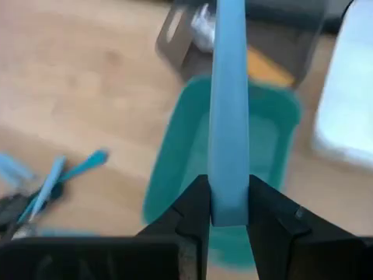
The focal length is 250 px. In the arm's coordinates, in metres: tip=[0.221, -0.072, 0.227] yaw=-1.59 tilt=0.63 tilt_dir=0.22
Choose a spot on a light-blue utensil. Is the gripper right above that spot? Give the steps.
Light-blue utensil: pixel (228, 92)
Spot straight below the gripper: (225, 184)
Error right in the picture: about 0.003 m
Error up in the picture: about 0.034 m
Picture right, in the arm's axes = (cos(yaw), sin(yaw)) = (cos(-1.59), sin(-1.59)) = (-0.019, -1.000)
Picture up, in the arm's axes = (-sin(yaw), cos(yaw)) = (1.000, -0.019)
Move = error right * picture right + error up * picture up = 0.003 * (-0.019, -1.000) + 0.034 * (1.000, -0.019) = (0.034, -0.004) m
Goal = tip + move = (0.221, -0.072) + (0.034, -0.004) = (0.255, -0.076) m
Length of the move = sqrt(0.034^2 + (-0.004)^2) = 0.034 m
Lined up (within 0.02 m)? 0.034 >= 0.02, so no
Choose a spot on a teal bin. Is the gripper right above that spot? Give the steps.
Teal bin: pixel (183, 155)
Spot straight below the gripper: (225, 184)
Error right in the picture: about -0.075 m
Error up in the picture: about 0.062 m
Picture right, in the arm's axes = (cos(yaw), sin(yaw)) = (cos(-1.59), sin(-1.59)) = (-0.019, -1.000)
Picture up, in the arm's axes = (-sin(yaw), cos(yaw)) = (1.000, -0.019)
Move = error right * picture right + error up * picture up = -0.075 * (-0.019, -1.000) + 0.062 * (1.000, -0.019) = (0.063, 0.074) m
Goal = tip + move = (0.221, -0.072) + (0.063, 0.074) = (0.284, 0.002) m
Length of the move = sqrt(0.063^2 + 0.074^2) = 0.097 m
Lined up (within 0.02 m)? 0.097 >= 0.02, so no
